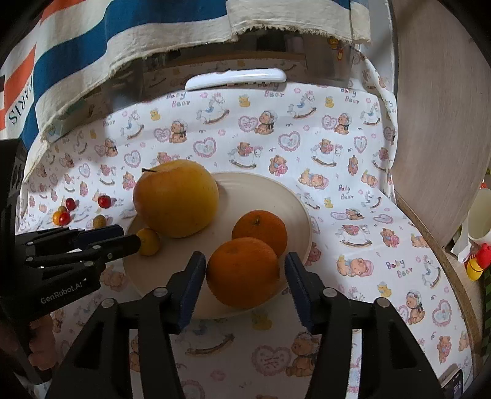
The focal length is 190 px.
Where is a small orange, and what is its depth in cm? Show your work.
Location: (264, 226)
Edges: (238, 220), (287, 239)
Size in the image = √((287 - 238)² + (239 - 220)²) = 53 px
Real size ≈ 4.6 cm
Depth = focal length · real size / size in the image = 190 · 4.6 / 53 = 16.5 cm
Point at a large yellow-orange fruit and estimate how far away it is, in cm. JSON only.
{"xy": [174, 197], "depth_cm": 15.6}
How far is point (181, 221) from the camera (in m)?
0.166
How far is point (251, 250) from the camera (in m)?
0.107
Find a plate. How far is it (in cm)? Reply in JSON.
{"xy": [244, 193], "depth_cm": 24.4}
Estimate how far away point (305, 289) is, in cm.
7.7
